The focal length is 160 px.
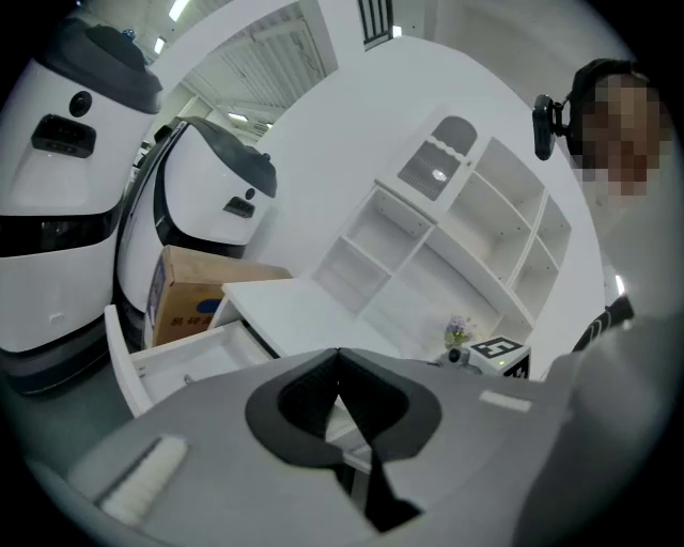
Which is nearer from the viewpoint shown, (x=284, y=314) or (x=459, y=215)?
(x=284, y=314)

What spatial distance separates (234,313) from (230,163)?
0.504 metres

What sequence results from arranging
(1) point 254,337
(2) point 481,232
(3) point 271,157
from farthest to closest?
(3) point 271,157 → (2) point 481,232 → (1) point 254,337

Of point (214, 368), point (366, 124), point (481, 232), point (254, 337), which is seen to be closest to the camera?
point (214, 368)

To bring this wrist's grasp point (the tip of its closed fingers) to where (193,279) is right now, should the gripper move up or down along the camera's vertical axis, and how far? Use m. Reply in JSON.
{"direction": "up", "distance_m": 0.030}

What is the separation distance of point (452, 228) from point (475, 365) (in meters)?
0.824

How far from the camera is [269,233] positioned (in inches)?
38.50

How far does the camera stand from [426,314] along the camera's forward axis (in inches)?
30.05

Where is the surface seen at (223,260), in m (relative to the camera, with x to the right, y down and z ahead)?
(-0.406, -0.037, 0.506)

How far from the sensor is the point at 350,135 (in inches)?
34.41

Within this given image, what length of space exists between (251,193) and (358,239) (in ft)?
1.840

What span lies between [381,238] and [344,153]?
600 millimetres

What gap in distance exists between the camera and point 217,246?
2.032ft

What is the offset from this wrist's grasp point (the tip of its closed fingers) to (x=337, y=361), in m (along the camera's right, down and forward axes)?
(-0.008, 0.008, -0.010)

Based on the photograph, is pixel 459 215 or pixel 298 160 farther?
pixel 298 160

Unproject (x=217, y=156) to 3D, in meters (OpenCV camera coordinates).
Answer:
(-0.405, -0.385, 0.399)

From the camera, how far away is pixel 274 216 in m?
0.978

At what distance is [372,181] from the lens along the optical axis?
2.756ft

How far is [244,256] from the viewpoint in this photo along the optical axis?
1.018m

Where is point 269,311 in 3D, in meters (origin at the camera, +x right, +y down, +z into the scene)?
(-0.153, 0.093, 0.342)

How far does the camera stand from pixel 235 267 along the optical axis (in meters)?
0.529

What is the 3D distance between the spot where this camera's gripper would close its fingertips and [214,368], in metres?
0.405

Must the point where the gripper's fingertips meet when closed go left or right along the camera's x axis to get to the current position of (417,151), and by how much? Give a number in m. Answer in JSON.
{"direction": "right", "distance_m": 0.325}

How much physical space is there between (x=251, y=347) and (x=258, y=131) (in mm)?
5474

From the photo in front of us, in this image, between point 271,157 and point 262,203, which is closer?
point 262,203

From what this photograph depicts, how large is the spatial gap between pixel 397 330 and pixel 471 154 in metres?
0.913

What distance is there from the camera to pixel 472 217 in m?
0.709
